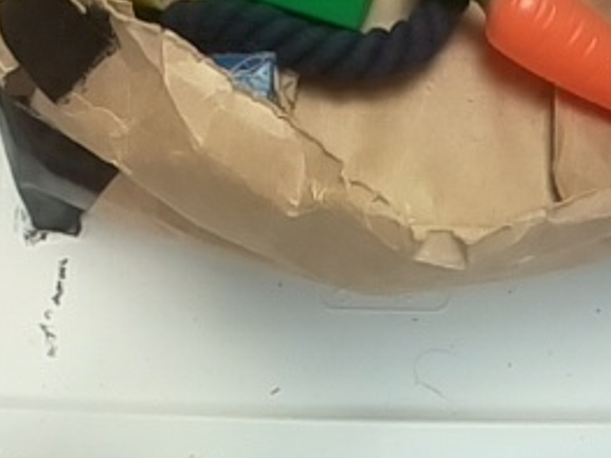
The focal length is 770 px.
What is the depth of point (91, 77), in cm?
16.9
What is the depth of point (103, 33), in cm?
16.3
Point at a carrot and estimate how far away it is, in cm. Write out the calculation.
Location: (542, 26)
Endpoints: (540, 74), (583, 3)
Size in pixels = sqrt((583 - 540)^2 + (74 - 3)^2) = 83 px
Physical size: about 2.7 cm
Depth = focal length * physical size / size in pixels = 770 * 2.7 / 83 = 25.0 cm
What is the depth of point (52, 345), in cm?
28.2
